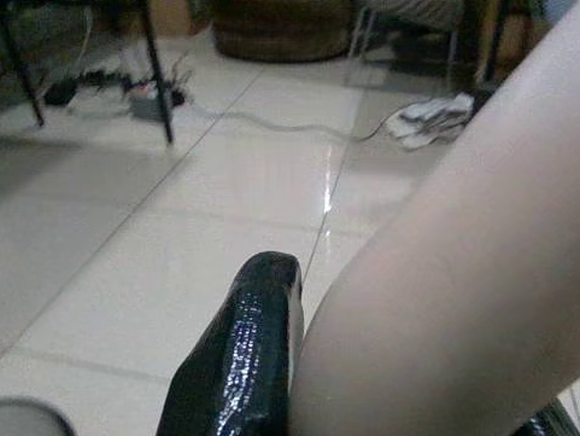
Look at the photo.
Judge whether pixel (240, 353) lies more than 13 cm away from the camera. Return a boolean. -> False
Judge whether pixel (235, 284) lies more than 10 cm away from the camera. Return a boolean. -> False
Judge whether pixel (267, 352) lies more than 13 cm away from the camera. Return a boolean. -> False
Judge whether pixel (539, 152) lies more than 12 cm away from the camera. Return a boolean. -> False
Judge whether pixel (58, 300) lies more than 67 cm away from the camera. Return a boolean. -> True
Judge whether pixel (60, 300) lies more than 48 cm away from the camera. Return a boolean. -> True
